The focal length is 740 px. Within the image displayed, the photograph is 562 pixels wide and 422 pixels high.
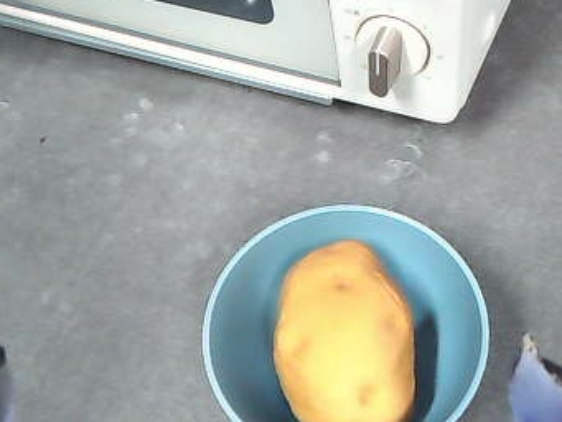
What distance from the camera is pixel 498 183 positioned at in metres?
0.40

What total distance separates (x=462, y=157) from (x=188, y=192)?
156 millimetres

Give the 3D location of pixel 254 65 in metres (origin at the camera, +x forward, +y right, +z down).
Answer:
(0.430, -0.015, -0.084)

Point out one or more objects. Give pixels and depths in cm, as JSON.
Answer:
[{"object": "potato", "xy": [343, 345], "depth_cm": 30.8}, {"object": "blue bowl", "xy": [234, 373], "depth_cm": 32.8}]

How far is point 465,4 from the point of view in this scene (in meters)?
0.33

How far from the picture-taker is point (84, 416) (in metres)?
0.37

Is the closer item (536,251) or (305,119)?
(536,251)

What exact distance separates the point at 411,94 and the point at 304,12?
6.9cm

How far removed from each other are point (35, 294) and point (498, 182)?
0.26 m

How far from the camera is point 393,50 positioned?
1.131 feet

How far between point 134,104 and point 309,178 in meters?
0.13

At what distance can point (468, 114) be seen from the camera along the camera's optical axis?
1.403ft

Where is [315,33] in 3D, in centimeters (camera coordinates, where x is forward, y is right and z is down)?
(38.2, 1.8, -9.1)

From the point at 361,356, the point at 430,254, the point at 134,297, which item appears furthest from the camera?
the point at 134,297

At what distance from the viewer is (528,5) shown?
1.520ft

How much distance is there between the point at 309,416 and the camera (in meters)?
0.31

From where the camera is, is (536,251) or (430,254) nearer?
(430,254)

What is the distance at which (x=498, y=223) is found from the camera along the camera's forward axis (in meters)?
0.39
